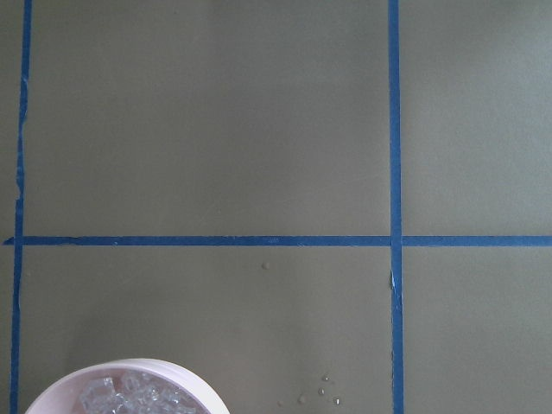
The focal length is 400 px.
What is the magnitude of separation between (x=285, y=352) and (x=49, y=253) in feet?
0.900

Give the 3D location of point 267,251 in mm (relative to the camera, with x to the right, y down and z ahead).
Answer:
(-9, 46, 406)

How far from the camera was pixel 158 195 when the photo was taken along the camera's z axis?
1.385 feet

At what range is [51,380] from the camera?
428mm

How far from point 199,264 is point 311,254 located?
116 millimetres

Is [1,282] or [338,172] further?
[1,282]

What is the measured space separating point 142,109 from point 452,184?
1.076 ft

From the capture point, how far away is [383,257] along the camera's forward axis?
392mm

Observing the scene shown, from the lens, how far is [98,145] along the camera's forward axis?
1.419ft

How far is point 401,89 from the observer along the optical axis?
39.7cm

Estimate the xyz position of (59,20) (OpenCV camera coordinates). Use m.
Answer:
(-0.242, -0.208, 0.444)

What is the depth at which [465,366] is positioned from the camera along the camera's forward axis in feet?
1.244

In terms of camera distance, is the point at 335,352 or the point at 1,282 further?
the point at 1,282

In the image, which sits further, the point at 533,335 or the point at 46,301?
the point at 46,301

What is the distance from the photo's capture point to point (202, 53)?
423 millimetres

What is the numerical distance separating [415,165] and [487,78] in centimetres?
11.0

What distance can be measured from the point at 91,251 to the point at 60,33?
246mm

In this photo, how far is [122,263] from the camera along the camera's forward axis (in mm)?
424

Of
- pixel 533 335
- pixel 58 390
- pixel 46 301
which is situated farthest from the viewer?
pixel 46 301

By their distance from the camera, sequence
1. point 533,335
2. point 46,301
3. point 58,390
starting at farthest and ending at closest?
point 46,301
point 533,335
point 58,390

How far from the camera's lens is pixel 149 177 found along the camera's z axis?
42.4 centimetres

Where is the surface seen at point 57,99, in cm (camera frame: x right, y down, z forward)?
(-24.1, -11.8, 44.1)

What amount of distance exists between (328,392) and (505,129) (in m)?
0.309
